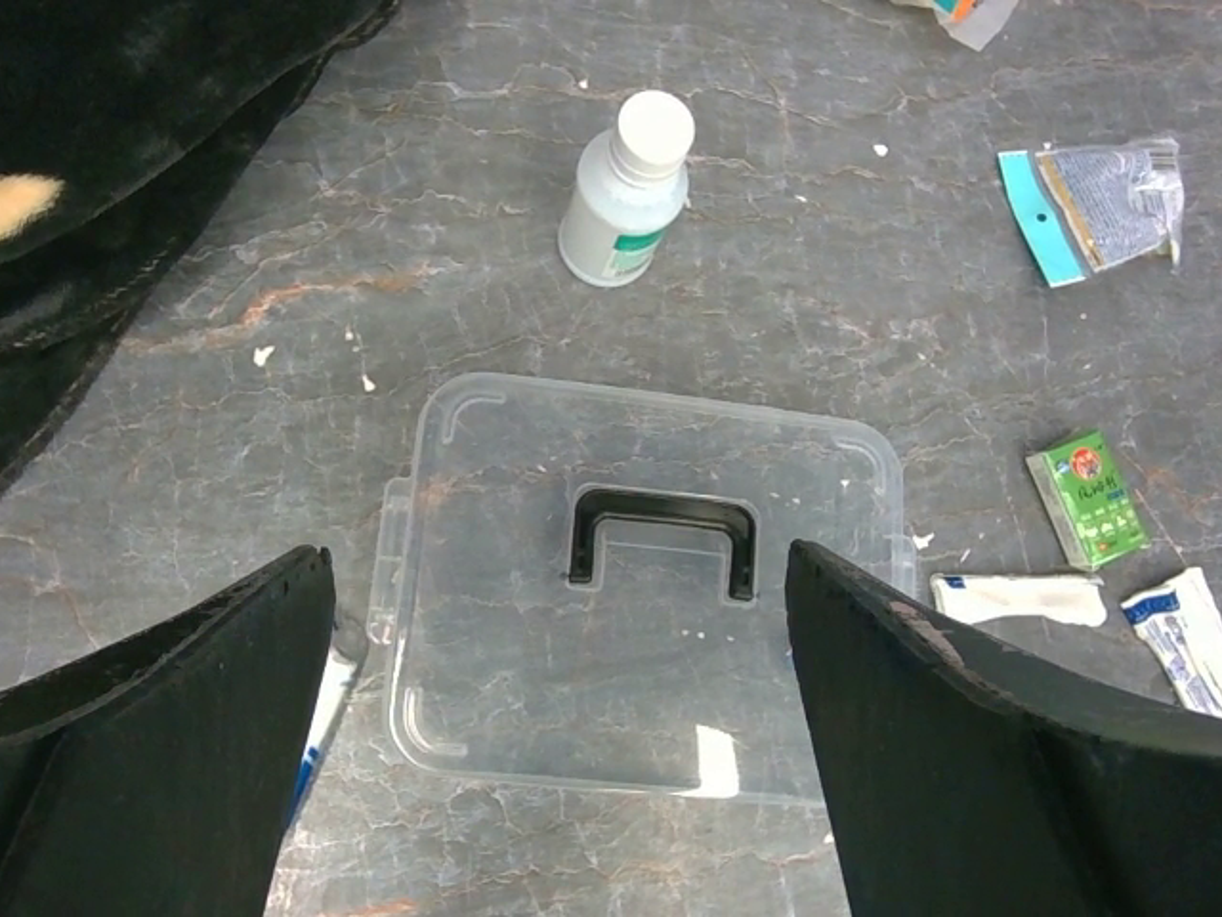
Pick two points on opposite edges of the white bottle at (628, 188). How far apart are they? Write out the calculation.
Physical size ~ 4.3 cm
Edges: (578, 173), (682, 205)
Apparent size = sqrt((682 - 578)**2 + (205 - 173)**2) = 109 px
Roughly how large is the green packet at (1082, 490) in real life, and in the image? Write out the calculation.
Physical size ~ 5.7 cm
Edges: (1063, 444), (1112, 558)
Apparent size = sqrt((1112 - 1063)**2 + (558 - 444)**2) = 124 px
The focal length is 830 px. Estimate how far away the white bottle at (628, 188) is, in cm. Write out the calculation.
Distance = focal length * physical size / apparent size = 830 * 4.3 / 109 = 32.7 cm
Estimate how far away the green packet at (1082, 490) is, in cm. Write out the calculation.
Distance = focal length * physical size / apparent size = 830 * 5.7 / 124 = 38.2 cm
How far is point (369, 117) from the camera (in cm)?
39.0
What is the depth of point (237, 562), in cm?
34.6
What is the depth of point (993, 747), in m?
0.077
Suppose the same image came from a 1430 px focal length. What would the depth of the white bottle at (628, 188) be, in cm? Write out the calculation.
Distance = focal length * physical size / apparent size = 1430 * 4.3 / 109 = 56.4 cm
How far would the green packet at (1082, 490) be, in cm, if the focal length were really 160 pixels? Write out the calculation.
Distance = focal length * physical size / apparent size = 160 * 5.7 / 124 = 7.4 cm
